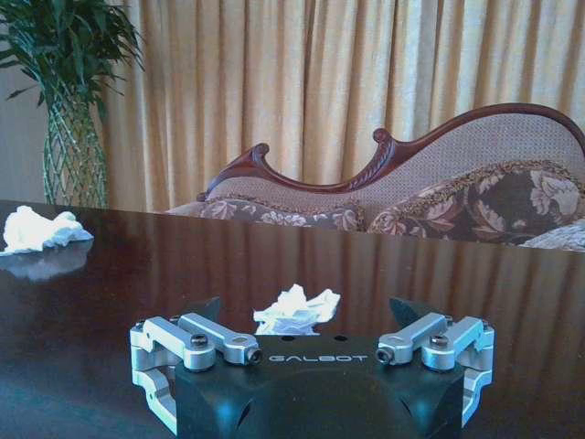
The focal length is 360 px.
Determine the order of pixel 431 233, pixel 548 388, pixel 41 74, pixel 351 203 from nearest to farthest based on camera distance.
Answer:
pixel 548 388 → pixel 431 233 → pixel 351 203 → pixel 41 74

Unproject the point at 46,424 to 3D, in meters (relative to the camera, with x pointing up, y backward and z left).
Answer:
(-0.093, -0.162, 0.111)

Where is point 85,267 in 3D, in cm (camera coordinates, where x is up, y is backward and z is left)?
(-4.4, -33.9, 19.5)

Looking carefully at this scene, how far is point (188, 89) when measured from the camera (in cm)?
233.5

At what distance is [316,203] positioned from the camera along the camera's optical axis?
1.588 metres

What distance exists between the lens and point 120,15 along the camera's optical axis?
1.800 m

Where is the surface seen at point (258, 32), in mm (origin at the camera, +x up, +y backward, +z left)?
(1141, -2148, 189)

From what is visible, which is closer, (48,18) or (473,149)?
(473,149)

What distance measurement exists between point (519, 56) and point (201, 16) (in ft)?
5.991

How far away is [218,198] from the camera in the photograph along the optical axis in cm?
160.0

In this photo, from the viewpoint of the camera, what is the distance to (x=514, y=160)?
4.139 ft

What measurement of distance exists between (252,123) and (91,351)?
2.191 meters

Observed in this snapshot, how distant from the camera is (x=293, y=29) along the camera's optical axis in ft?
6.781

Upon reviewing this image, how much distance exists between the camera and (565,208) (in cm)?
118.1

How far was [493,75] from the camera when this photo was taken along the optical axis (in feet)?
6.240

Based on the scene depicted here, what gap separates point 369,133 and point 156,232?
1.821 meters

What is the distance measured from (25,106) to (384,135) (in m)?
2.455

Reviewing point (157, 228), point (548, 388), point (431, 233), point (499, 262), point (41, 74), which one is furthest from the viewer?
point (41, 74)

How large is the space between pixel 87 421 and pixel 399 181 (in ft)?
4.989

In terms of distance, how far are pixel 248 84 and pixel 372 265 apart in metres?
2.114

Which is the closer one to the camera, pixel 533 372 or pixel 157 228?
pixel 533 372

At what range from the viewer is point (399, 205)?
138.5 cm

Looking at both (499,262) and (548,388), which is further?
(499,262)
